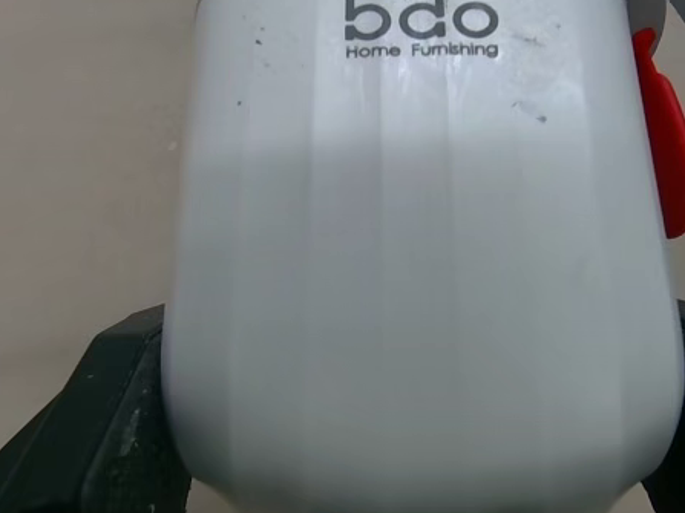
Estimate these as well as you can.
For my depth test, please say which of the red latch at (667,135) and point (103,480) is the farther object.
The red latch at (667,135) is more distant.
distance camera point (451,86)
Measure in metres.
It's 0.071 metres away.
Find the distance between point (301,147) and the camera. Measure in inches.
2.8 inches, roughly.
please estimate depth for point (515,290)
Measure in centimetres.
Point (515,290) sits about 6.3 centimetres away.
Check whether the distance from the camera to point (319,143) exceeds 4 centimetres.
Yes.
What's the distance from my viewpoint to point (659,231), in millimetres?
The depth is 69 millimetres.
